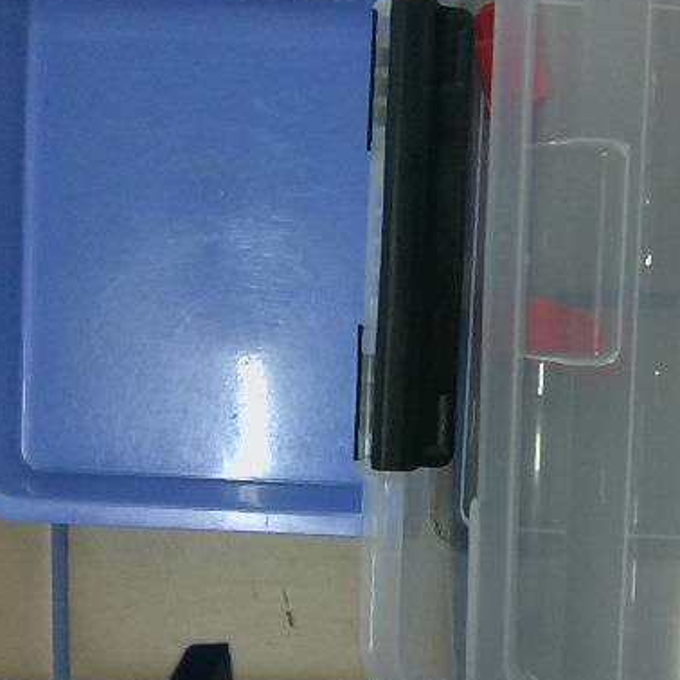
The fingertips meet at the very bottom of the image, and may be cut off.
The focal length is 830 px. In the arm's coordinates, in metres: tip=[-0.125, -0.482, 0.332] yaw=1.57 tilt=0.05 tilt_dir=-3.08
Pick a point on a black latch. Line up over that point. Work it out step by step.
Black latch: pixel (432, 42)
Spot straight below the gripper: (450, 416)
Offset right in the picture ~ -0.010 m
Offset up in the picture ~ 0.166 m
Picture right, in the arm's axes = (cos(yaw), sin(yaw)) = (cos(1.57), sin(1.57)) = (0.001, 1.000)
Picture up, in the arm's axes = (-sin(yaw), cos(yaw)) = (-1.000, 0.001)
Move = offset right * picture right + offset up * picture up = -0.010 * (0.001, 1.000) + 0.166 * (-1.000, 0.001) = (-0.166, -0.010) m
Goal = tip + move = (-0.125, -0.482) + (-0.166, -0.010) = (-0.291, -0.492) m
Length of the move = sqrt((-0.166)**2 + (-0.010)**2) = 0.166 m
Lined up to begin with (within 0.02 m)? 0.166 >= 0.02, so no
